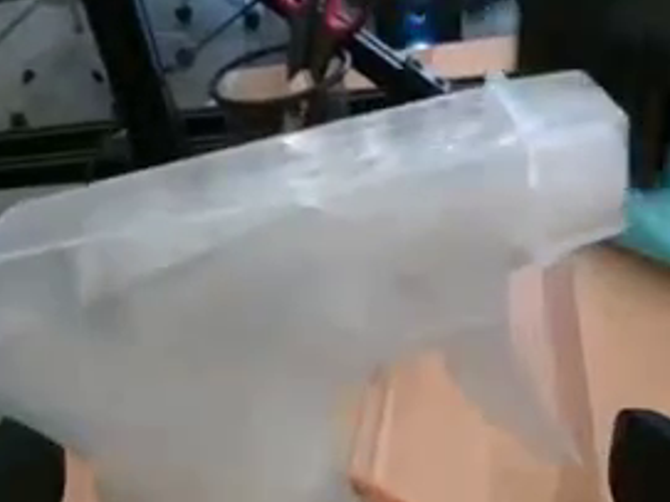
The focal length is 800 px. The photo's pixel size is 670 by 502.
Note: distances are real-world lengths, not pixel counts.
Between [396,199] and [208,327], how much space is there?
2.5 centimetres

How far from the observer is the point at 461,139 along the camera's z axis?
9.2 centimetres

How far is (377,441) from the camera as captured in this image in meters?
0.378

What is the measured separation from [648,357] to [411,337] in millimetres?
329

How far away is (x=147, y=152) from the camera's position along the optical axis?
62.8cm

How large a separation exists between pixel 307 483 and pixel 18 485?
0.037 metres

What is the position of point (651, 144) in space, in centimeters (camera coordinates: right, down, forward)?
(6.4, -2.1, 17.1)

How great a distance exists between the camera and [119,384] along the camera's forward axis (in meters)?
0.093

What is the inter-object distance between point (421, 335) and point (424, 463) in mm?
278

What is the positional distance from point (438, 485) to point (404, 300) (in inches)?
10.83

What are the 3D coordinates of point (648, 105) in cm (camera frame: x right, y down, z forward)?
(5.9, -2.7, 16.0)

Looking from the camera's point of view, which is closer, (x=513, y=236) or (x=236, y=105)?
(x=513, y=236)

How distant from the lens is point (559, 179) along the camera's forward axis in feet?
0.303

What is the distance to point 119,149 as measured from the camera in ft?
2.102

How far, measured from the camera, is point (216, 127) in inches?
25.22

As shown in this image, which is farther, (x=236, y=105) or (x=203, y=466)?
(x=236, y=105)

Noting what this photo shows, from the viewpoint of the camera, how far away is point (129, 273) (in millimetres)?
87

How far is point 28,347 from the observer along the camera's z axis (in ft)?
0.293

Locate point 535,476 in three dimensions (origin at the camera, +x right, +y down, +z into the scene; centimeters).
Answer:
(8.6, 9.7, 34.8)

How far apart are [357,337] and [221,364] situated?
0.64 inches
